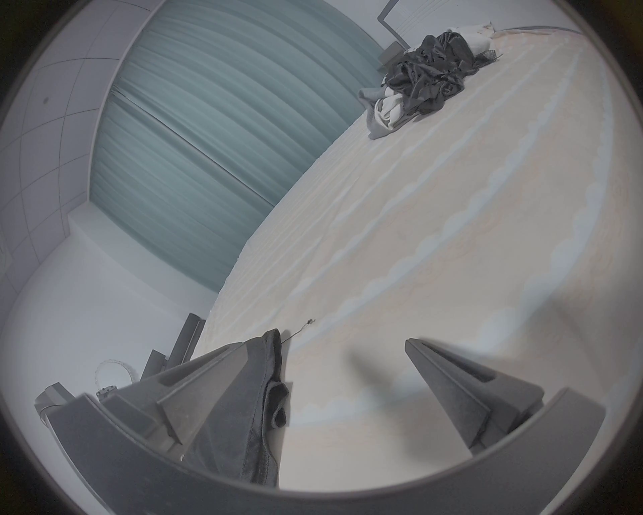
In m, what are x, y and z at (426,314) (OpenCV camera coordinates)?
(0.067, 0.036, 0.097)

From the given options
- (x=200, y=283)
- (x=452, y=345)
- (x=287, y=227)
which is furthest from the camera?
(x=200, y=283)

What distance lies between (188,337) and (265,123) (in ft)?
8.034

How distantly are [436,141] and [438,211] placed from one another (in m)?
0.138

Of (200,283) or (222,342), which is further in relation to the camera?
(200,283)

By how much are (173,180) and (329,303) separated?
2084mm

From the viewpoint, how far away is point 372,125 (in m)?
0.346

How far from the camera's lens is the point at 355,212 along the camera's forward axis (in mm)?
243

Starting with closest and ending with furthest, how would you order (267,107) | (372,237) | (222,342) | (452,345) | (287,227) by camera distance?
(452,345) → (372,237) → (222,342) → (287,227) → (267,107)

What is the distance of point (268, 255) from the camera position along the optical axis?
0.521 metres

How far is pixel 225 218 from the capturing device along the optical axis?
166.1 cm

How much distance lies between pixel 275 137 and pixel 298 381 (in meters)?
1.613

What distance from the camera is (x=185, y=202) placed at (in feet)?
4.930

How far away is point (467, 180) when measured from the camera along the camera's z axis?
0.117 metres

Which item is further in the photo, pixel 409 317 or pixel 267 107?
pixel 267 107

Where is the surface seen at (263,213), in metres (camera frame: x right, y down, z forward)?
(-0.570, -0.443, 1.659)

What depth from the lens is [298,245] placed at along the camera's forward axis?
1.161 ft

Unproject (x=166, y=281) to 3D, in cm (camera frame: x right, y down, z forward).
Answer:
(-205.0, 31.3, 181.3)

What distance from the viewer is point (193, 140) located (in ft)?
3.796

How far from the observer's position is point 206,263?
1.996 metres

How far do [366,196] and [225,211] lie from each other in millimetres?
1765

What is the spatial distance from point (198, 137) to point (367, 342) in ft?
6.250

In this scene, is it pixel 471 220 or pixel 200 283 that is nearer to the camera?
pixel 471 220
